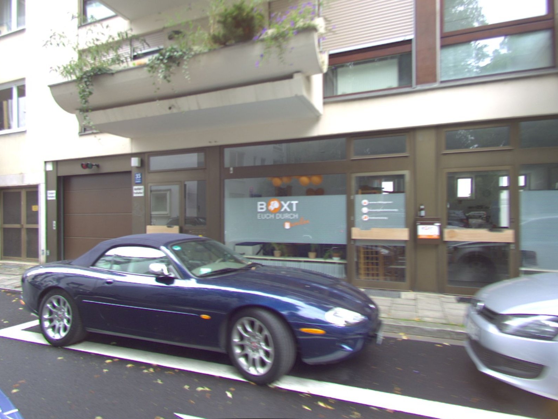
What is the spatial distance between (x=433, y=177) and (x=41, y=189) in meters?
9.79

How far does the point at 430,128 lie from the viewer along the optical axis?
239 inches

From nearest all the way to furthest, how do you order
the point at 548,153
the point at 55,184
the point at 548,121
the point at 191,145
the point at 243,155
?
the point at 548,153
the point at 548,121
the point at 191,145
the point at 243,155
the point at 55,184

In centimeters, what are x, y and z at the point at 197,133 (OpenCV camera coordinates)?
(-181, -162, 758)

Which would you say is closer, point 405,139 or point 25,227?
point 405,139

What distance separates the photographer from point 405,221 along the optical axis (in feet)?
20.6

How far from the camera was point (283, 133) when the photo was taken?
6.89 meters

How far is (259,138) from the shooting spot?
7030 mm

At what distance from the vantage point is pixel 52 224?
30.3 ft

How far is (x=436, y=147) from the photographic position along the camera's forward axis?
19.8 feet

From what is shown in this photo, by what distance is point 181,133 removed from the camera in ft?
25.2

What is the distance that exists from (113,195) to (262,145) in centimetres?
437

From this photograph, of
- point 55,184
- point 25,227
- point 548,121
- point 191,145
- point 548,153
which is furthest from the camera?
point 25,227

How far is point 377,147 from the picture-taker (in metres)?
7.94

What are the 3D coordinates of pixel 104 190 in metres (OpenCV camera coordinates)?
(-4.57, -0.50, 8.87)

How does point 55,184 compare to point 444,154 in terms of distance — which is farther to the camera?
point 55,184

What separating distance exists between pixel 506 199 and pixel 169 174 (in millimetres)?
13503

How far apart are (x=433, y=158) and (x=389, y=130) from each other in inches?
34.6

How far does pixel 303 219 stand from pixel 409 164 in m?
2.11

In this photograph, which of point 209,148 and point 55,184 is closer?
point 209,148

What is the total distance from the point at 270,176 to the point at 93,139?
4.90 m

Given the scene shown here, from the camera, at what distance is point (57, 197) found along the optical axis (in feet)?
30.2

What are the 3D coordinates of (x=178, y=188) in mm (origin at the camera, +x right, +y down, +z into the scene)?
(-2750, -557, 9375)
